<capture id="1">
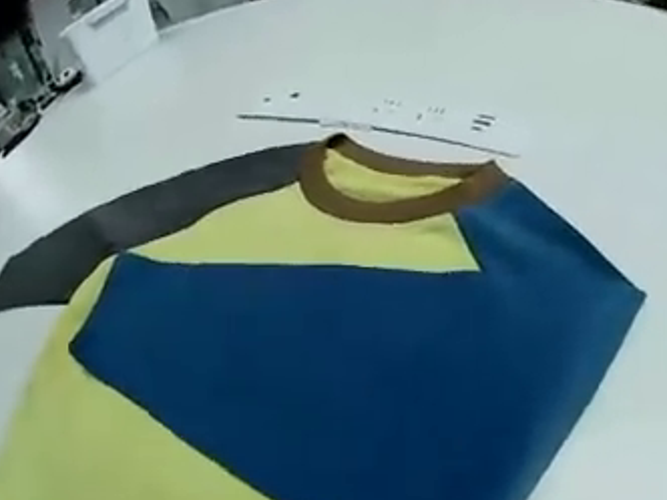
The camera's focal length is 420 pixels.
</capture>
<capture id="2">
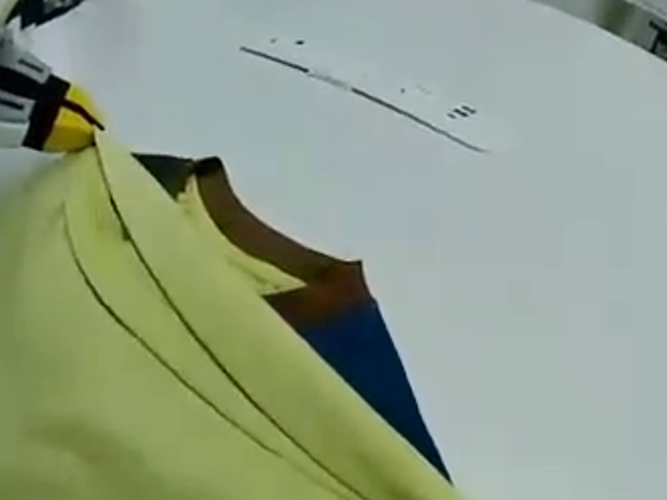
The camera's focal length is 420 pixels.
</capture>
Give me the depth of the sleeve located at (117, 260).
I'd estimate 18.4cm.
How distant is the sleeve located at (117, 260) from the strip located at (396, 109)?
Looks like 20.4cm.
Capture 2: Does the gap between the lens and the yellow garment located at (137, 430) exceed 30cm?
No
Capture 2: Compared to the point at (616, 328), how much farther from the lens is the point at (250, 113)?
The gap is 13.3cm.
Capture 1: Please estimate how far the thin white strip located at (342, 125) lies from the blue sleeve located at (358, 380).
The distance is about 23.6cm.
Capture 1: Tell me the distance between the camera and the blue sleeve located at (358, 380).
17.9cm, roughly.
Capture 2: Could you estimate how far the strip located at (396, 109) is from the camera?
Maybe 28.9cm.
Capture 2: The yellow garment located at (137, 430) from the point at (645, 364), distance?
21.1cm
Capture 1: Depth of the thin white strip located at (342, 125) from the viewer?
35.1cm, roughly.
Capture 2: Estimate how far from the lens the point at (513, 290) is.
About 17.5cm.
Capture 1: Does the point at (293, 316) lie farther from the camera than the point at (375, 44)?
No
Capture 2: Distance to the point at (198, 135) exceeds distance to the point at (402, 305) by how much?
Just about 10.5cm.
